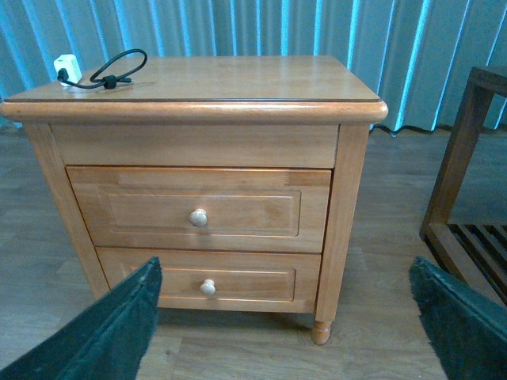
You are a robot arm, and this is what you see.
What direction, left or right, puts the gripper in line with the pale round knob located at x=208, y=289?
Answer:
Left.
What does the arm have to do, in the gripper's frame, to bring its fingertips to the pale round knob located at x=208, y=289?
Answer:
8.3 cm to the left, then 32.5 cm down, then 29.4 cm forward.
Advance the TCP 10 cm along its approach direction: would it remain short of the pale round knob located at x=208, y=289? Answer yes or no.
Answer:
Yes.
